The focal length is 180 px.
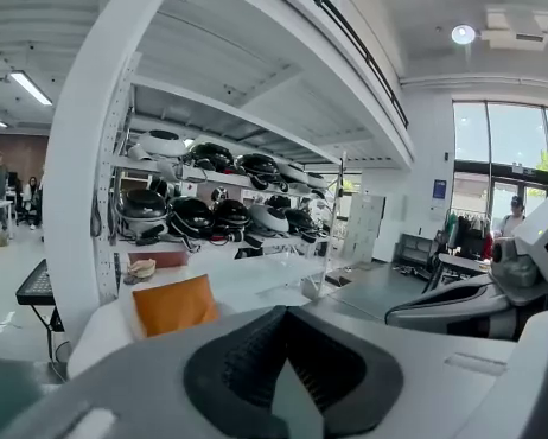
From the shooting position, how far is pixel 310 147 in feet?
4.644

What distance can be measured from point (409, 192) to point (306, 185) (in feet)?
11.641

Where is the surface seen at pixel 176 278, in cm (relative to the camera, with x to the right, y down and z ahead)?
(-76.0, 45.3, 126.1)

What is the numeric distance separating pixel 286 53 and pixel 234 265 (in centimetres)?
198.2

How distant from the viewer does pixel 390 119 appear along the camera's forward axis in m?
2.169

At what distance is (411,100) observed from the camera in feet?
10.686

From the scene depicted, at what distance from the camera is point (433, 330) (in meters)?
0.096

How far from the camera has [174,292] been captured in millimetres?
773

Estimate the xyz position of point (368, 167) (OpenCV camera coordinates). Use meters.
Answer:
(2.455, -1.360, 4.236)

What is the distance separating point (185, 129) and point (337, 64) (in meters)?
1.477

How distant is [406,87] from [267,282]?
17.982 ft

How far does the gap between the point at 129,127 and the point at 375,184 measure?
15.557ft

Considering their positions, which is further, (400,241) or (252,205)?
(400,241)

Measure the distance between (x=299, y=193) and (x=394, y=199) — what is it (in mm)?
3467

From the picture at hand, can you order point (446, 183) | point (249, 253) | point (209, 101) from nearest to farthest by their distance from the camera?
point (209, 101) < point (249, 253) < point (446, 183)

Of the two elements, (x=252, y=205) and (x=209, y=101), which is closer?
(x=209, y=101)

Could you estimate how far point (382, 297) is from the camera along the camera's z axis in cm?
196.2

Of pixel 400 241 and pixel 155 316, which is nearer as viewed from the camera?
pixel 155 316

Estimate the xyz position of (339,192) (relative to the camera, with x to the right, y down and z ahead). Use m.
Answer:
(0.682, -0.279, 1.774)

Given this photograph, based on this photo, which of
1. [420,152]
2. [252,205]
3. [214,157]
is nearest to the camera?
[214,157]

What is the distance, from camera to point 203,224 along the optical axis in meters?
1.075

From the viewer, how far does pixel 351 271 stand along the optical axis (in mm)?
3150

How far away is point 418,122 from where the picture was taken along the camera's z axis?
3219 millimetres
